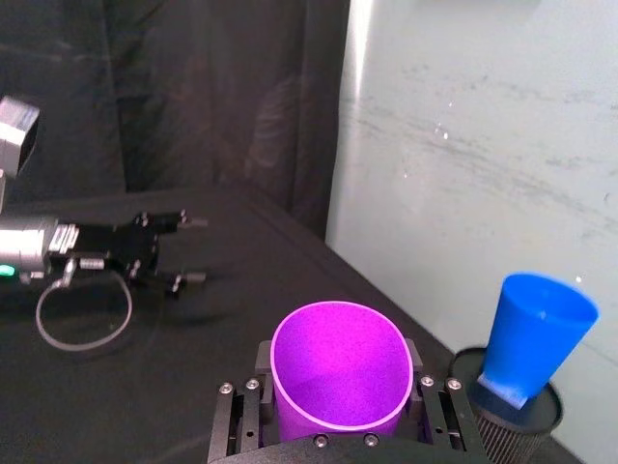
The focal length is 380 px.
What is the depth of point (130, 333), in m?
0.44
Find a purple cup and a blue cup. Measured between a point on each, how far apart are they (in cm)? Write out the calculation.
Purple cup: pixel (340, 358), depth ≈ 16.7 cm
Blue cup: pixel (552, 306), depth ≈ 29.7 cm
Difference across the image ≈ 17.8 cm
Depth difference = 29.7 − 16.7 = 13.0 cm
Distance = √(difference across the image² + depth difference²) = √(17.8² + 13.0²) = 22.0 cm
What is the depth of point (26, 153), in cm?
29.4
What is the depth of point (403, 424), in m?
0.36
